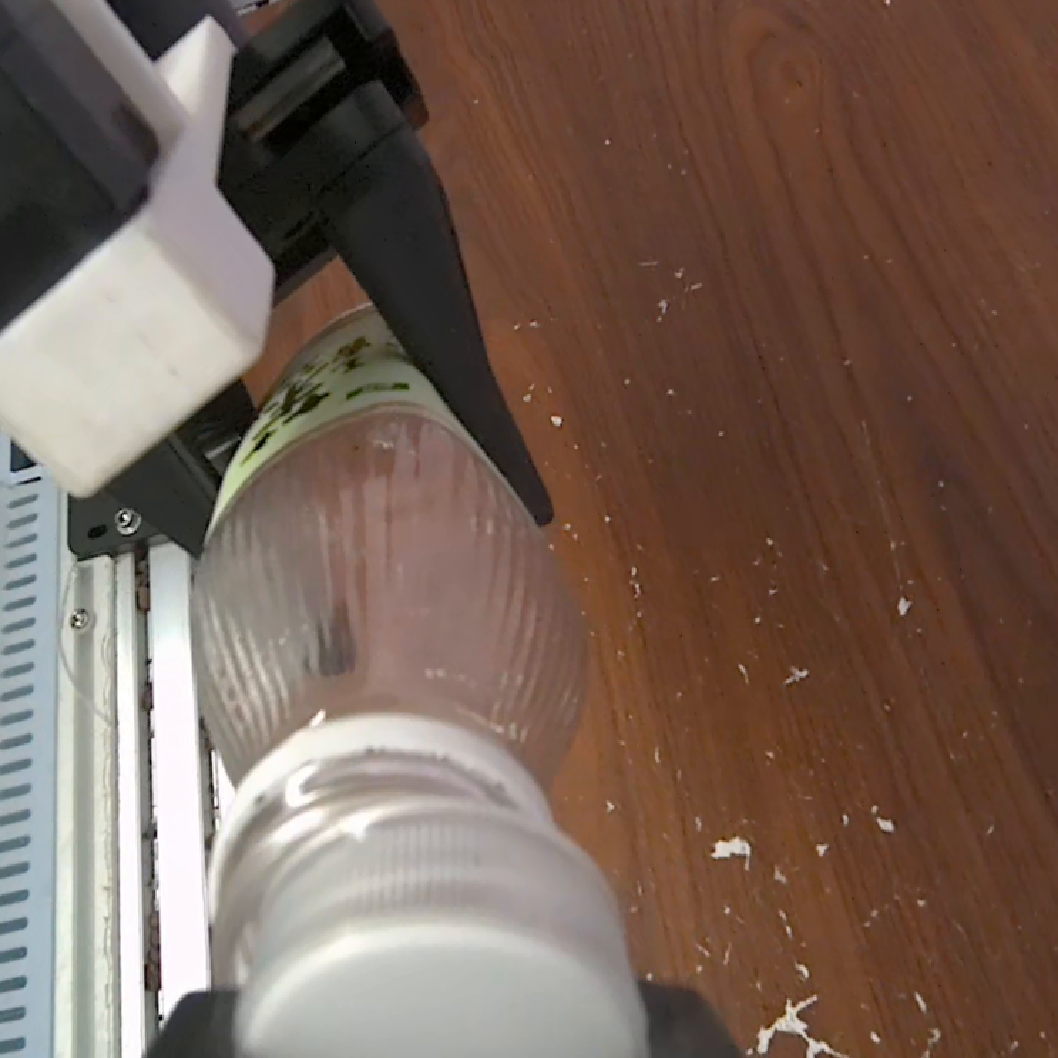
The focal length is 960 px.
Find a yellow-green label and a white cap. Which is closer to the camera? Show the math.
Yellow-green label: pixel (353, 369), depth ~ 17.3 cm
White cap: pixel (439, 1015), depth ~ 8.2 cm
Compare the depths: 8.2 < 17.3
Closer to the camera: white cap
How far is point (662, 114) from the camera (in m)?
0.513
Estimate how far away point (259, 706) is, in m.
0.124
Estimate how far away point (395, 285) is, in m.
0.177
